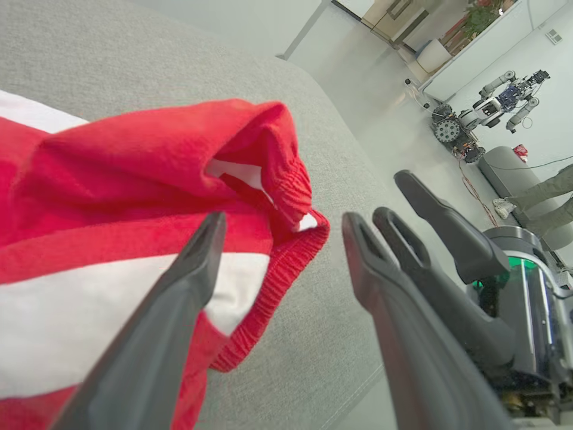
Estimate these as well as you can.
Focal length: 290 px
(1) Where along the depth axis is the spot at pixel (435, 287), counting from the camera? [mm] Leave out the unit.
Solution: 122
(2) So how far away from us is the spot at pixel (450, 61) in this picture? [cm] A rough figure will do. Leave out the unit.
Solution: 276
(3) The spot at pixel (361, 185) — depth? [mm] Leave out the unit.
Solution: 416
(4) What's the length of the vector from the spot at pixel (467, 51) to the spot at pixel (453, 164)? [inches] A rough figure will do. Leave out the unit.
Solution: 43
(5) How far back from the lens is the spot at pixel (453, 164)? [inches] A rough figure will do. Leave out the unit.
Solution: 102
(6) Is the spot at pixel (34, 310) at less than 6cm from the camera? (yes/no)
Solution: No.
